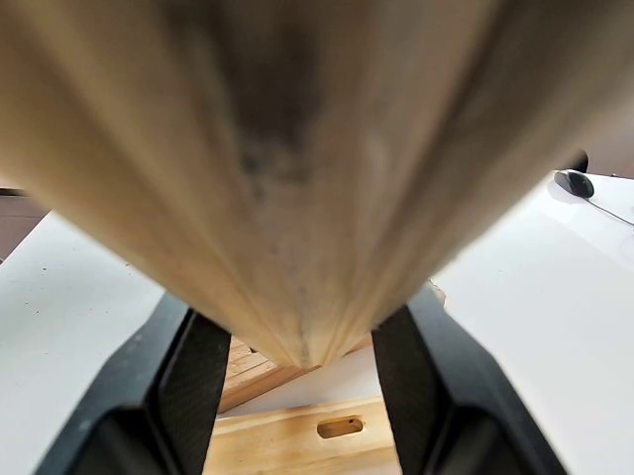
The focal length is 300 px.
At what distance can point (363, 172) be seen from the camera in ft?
0.150

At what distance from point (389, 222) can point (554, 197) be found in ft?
2.431

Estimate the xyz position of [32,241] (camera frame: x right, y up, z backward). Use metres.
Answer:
(-0.290, 0.013, -0.315)

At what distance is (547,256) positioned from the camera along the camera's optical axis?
1.384 feet

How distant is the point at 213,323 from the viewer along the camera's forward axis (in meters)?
0.077

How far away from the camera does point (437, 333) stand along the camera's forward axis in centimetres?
6.3

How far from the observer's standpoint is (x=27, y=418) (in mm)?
189

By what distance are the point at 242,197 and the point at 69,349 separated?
26.3cm

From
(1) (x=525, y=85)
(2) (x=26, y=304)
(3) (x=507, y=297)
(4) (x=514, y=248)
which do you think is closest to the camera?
(1) (x=525, y=85)

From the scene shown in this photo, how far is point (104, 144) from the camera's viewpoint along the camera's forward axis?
43 mm

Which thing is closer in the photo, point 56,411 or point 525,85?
point 525,85

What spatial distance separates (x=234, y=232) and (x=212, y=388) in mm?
48

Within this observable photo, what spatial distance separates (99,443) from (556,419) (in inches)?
12.31

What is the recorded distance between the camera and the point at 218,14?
0.036m

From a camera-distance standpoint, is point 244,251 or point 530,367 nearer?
point 244,251

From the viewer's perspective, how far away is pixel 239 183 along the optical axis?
46mm

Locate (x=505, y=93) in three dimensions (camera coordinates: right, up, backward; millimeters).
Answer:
(27, 22, -41)

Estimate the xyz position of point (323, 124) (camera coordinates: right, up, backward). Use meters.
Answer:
(0.002, 0.018, -0.041)

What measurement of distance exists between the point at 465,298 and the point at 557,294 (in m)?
0.127

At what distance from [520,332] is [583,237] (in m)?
0.311

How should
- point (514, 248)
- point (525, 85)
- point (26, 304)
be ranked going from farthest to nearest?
point (514, 248)
point (26, 304)
point (525, 85)

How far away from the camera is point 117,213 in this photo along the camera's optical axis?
0.048 meters

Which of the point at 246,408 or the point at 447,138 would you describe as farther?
the point at 246,408
